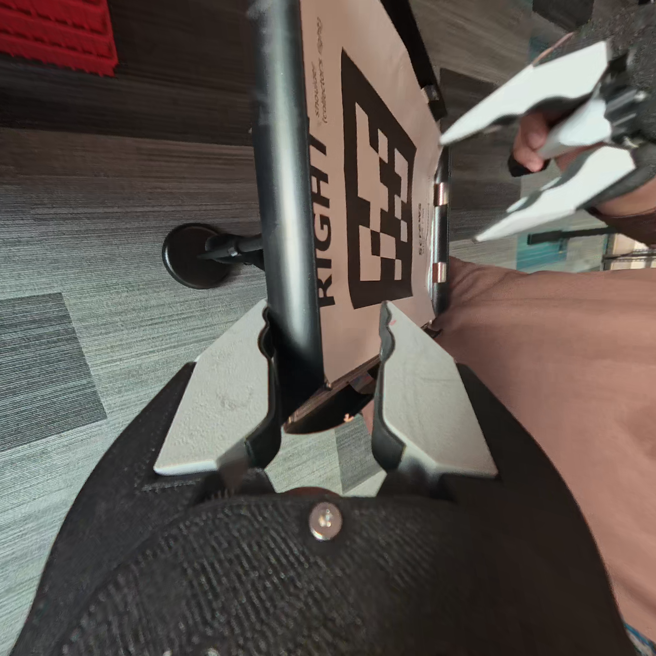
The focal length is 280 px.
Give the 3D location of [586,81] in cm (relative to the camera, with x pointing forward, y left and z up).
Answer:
(17.2, -16.2, 15.4)

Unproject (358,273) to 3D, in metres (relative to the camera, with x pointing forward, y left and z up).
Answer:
(0.168, -0.018, 0.033)

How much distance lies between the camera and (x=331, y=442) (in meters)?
1.564

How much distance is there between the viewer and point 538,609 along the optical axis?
0.132 feet

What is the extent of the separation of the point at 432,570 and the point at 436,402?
40mm

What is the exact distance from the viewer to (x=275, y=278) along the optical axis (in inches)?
4.67

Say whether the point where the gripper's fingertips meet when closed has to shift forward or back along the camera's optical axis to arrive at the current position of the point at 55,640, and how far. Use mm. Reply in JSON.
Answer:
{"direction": "back", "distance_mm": 112}

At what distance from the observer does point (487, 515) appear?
5.4 centimetres

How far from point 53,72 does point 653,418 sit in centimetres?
144.0

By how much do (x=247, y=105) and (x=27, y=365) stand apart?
1178 mm

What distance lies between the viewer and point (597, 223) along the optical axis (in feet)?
9.536

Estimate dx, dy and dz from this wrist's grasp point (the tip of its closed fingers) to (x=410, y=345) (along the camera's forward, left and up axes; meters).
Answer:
(-0.053, -0.030, -0.021)

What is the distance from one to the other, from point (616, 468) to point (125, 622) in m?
0.324

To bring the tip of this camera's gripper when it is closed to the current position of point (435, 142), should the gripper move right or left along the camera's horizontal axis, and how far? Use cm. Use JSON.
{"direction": "right", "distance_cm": 12.4}

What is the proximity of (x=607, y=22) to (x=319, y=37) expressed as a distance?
0.185 meters

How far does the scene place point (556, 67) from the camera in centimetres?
17.1

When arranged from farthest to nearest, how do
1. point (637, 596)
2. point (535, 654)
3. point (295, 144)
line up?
point (637, 596)
point (295, 144)
point (535, 654)

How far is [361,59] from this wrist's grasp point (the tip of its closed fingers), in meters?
0.138

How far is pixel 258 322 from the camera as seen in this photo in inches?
4.41

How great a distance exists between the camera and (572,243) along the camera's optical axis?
268.0cm

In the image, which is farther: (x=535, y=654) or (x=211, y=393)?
(x=211, y=393)

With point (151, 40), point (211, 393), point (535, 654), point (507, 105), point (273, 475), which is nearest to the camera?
point (535, 654)

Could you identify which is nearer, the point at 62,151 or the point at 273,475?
the point at 62,151

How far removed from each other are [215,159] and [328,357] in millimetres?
1190

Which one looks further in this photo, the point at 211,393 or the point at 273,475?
the point at 273,475

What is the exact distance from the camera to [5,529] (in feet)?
2.963

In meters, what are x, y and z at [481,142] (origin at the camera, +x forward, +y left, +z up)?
(1.774, -0.992, 1.193)
